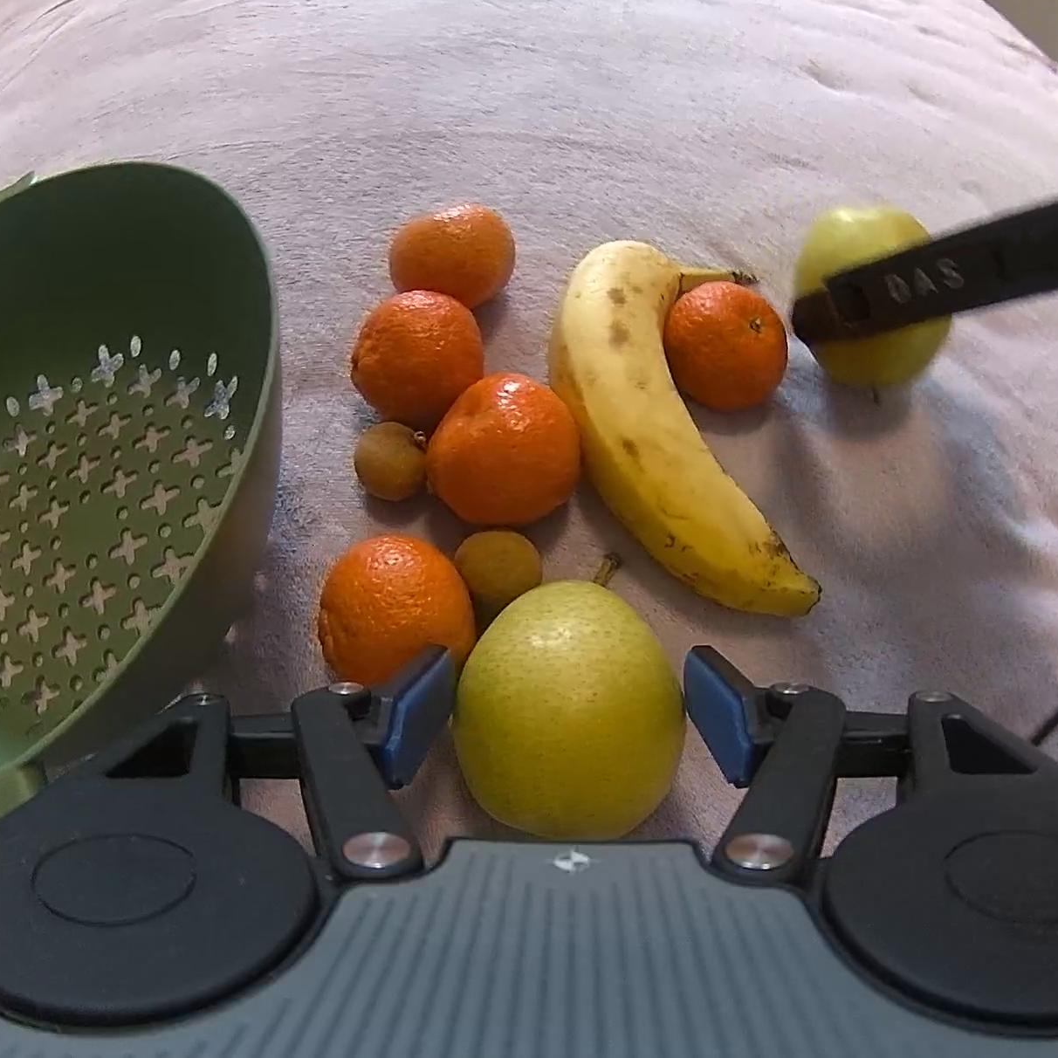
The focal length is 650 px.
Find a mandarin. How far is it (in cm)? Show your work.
Pixel: (505, 453)
Edges: (454, 512), (559, 398)
Span in the image = √((559 - 454)² + (512 - 398)²) = 155 px
Physical span ≈ 4.5 cm
Depth = focal length × physical span / span in the image = 650 × 4.5 / 155 = 18.9 cm
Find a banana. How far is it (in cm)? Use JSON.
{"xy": [651, 464], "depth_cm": 18.5}
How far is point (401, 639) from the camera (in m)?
0.159
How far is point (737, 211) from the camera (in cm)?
28.0
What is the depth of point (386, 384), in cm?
19.3
